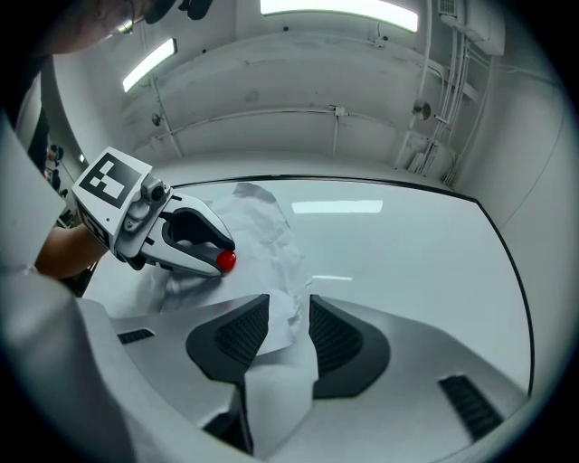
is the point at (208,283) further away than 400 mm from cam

nope

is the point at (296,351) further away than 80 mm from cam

yep

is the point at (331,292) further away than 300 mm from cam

nope

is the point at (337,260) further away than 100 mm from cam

yep

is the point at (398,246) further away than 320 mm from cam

nope

